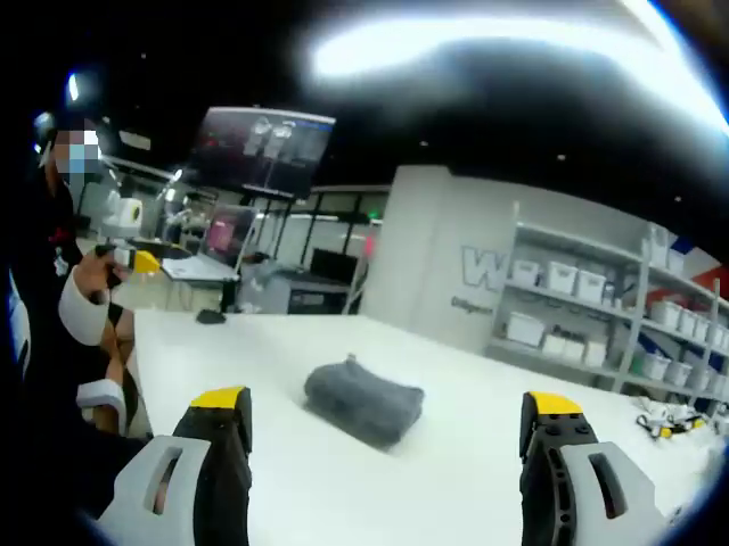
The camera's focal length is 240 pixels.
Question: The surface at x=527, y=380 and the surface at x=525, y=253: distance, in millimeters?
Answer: 2021 millimeters.

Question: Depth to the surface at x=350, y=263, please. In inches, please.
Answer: 132 inches.

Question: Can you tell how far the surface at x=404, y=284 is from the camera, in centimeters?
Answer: 287 centimeters.

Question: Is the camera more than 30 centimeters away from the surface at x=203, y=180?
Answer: Yep.

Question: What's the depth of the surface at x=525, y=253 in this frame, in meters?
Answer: 2.37 meters.

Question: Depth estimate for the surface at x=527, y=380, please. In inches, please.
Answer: 32 inches.

